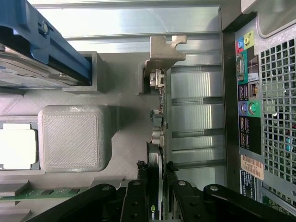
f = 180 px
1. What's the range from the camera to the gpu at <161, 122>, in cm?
It's roughly 14.8cm from the lens.
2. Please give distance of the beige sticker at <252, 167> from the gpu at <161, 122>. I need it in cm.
11.9cm
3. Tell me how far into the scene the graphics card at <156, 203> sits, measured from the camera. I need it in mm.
135mm from the camera.
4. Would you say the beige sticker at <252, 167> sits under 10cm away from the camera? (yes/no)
no
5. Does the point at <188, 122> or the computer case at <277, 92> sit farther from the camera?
The point at <188, 122>, I'd say.
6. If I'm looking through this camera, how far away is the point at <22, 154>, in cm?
It's about 19.5cm away.
